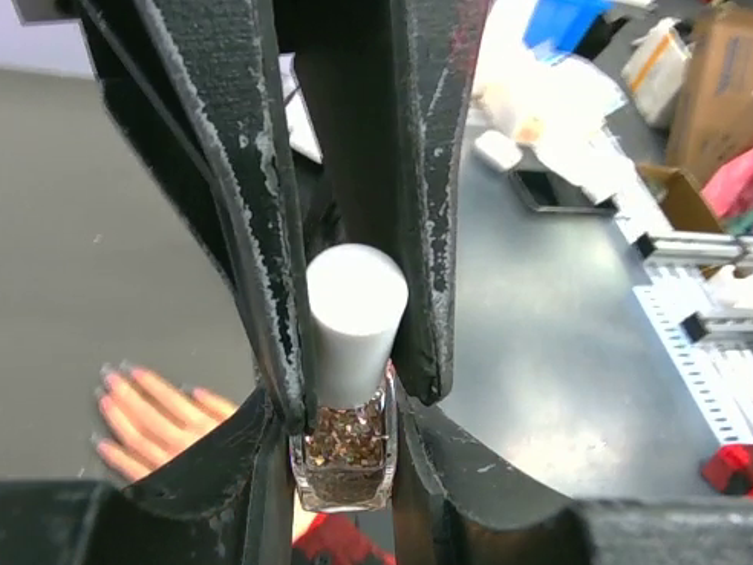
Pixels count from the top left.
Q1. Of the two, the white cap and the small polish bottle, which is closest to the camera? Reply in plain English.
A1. Going with the white cap.

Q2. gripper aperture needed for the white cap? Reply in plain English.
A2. Something like 0.012 meters.

